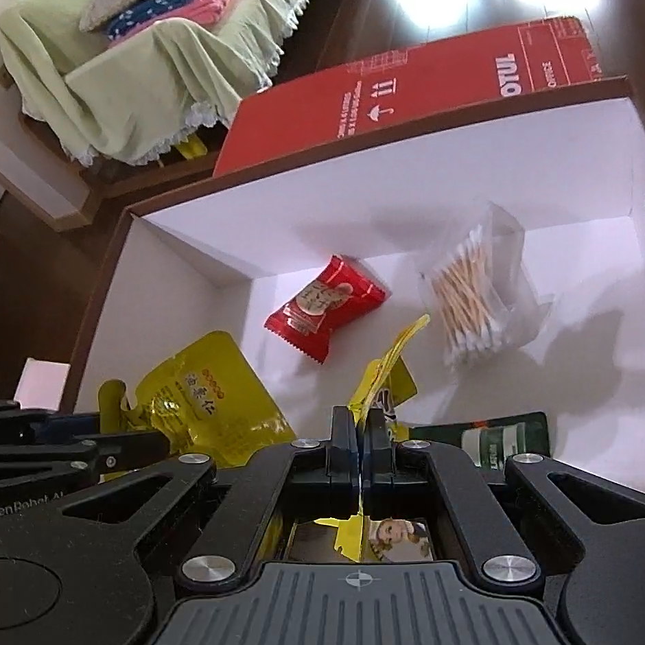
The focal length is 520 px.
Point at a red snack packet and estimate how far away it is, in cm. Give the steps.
Pixel: (342, 295)
Edges: (291, 344), (361, 273)
Size in the image = √((361 - 291)² + (344 - 273)²) = 100 px
True size ≈ 6.9 cm
Distance from the camera = focal length · true size / size in the image = 520 · 6.9 / 100 = 35.9 cm
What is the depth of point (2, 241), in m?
2.329
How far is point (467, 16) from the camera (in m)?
1.664
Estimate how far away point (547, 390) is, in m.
0.279
